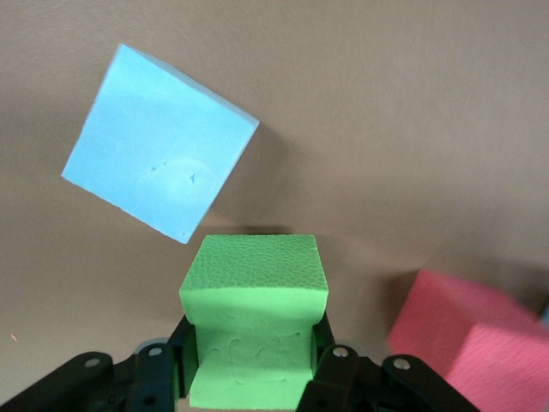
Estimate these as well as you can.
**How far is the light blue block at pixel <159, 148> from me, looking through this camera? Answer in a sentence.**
Seen from the camera, the light blue block at pixel <159, 148> lies at a depth of 13.4 centimeters.

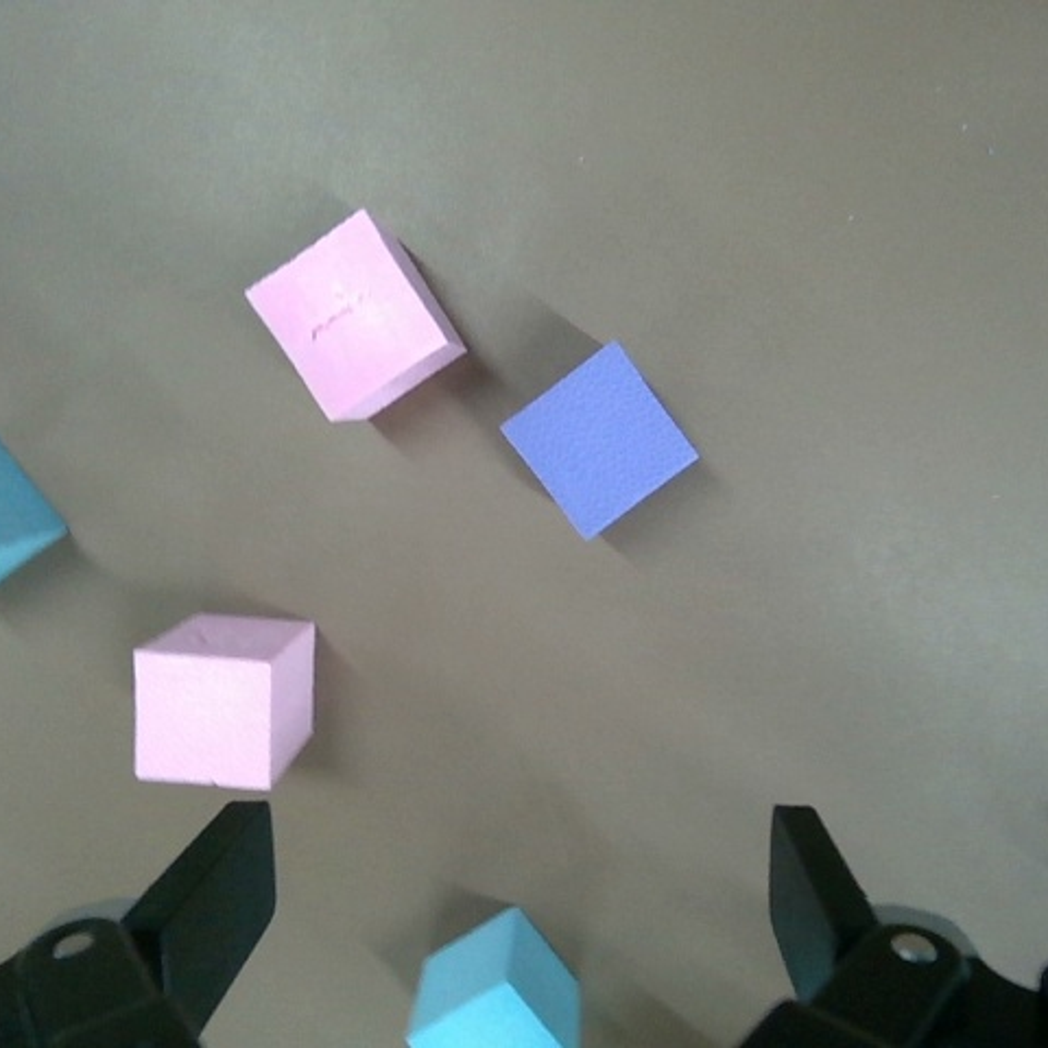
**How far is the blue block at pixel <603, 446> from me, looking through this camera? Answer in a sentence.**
Seen from the camera, the blue block at pixel <603, 446> lies at a depth of 35.4 centimeters.

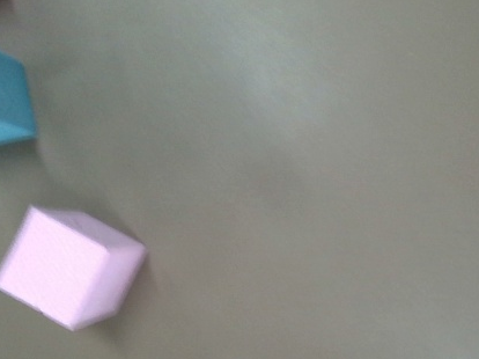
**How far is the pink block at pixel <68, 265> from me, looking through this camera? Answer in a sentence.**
Seen from the camera, the pink block at pixel <68, 265> lies at a depth of 30.1 centimeters.

